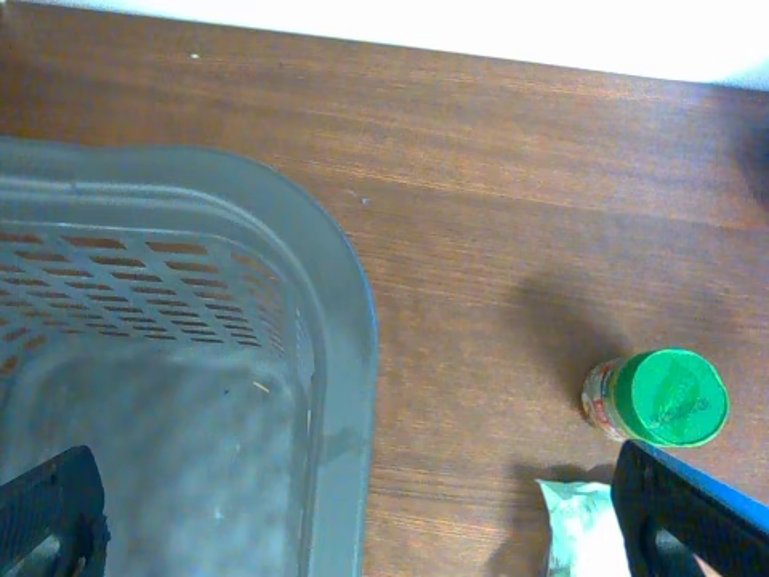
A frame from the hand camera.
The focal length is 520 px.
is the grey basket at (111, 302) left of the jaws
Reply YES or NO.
YES
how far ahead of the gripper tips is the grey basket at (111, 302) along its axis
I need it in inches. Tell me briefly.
The grey basket at (111, 302): 8 inches.
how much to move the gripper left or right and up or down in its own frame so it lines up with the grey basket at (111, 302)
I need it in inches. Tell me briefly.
The gripper should go 6 inches left and 3 inches down.
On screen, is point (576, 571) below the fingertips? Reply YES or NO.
YES.
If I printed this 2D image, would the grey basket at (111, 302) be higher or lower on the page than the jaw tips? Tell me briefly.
In the 2D image, the grey basket at (111, 302) appears higher than the jaw tips.
